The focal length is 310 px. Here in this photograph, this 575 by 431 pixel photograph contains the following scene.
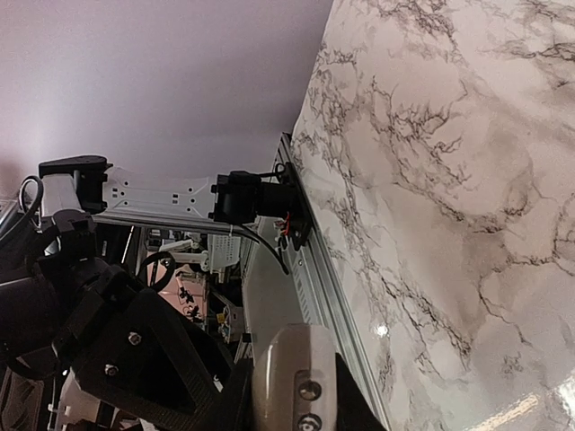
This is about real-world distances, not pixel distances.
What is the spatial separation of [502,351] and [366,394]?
175mm

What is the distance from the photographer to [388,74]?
0.301 m

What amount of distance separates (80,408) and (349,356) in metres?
0.277

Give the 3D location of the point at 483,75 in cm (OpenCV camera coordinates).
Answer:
(14.8, -10.0, 17.7)

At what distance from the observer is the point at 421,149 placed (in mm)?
247

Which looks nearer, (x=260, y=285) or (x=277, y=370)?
(x=277, y=370)

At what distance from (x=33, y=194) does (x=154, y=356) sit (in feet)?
2.860

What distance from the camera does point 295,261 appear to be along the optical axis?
0.536m

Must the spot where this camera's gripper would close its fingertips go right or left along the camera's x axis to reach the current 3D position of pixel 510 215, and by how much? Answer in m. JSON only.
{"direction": "right", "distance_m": 0.140}

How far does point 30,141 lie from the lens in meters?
0.595

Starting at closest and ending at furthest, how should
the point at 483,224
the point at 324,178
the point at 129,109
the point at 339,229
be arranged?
1. the point at 483,224
2. the point at 339,229
3. the point at 324,178
4. the point at 129,109

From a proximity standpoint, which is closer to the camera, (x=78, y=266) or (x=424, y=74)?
(x=78, y=266)

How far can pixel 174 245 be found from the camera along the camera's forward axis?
4.512 feet

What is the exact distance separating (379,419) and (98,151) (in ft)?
2.559

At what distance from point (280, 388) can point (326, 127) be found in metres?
0.440

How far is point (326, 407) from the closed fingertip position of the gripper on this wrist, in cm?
3.7

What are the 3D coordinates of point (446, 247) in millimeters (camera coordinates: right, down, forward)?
(125, 26, 209)

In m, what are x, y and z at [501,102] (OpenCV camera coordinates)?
(0.149, -0.074, 0.162)

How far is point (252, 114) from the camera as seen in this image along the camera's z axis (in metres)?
0.659

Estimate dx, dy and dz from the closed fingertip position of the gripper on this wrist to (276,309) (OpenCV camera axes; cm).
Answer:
(-1.1, 14.7, 52.7)

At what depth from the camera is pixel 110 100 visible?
584 millimetres

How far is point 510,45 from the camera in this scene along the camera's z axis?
0.148 m

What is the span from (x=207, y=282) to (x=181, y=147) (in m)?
3.147

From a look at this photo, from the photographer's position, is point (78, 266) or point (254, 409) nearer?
point (254, 409)

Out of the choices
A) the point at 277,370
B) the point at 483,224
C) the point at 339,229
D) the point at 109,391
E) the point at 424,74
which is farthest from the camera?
the point at 339,229

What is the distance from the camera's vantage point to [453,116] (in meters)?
0.209

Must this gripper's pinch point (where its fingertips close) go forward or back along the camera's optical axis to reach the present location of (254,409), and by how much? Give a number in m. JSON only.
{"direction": "back", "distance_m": 0.027}
